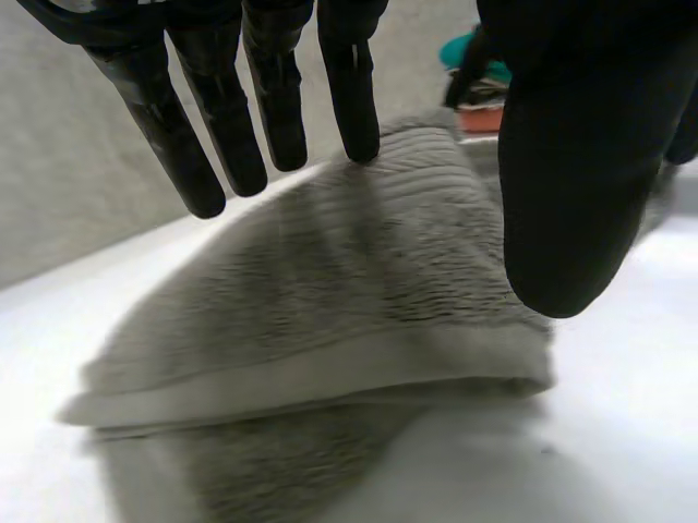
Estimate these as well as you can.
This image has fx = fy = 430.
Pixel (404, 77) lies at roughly 0.889 m from the camera.
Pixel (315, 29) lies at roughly 0.762 m from the camera.
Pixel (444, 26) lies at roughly 0.919 m from the camera.
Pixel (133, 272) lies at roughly 0.450 m from the camera.
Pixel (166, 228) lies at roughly 0.660 m from the camera.
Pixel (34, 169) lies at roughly 0.587 m from the camera.
